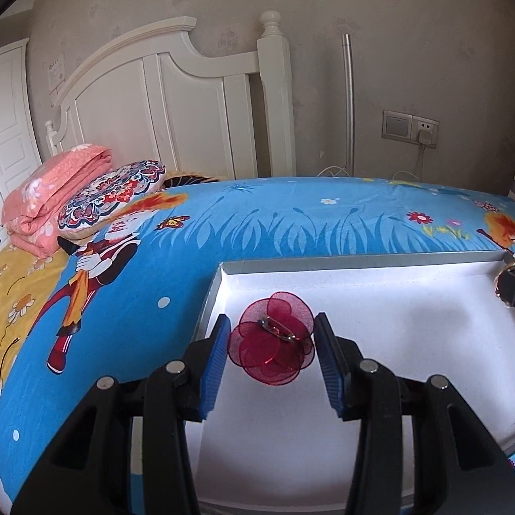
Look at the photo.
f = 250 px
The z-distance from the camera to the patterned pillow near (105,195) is 19.7 in.
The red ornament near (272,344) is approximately 1.6 in in width.
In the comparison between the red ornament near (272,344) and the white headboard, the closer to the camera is the red ornament.
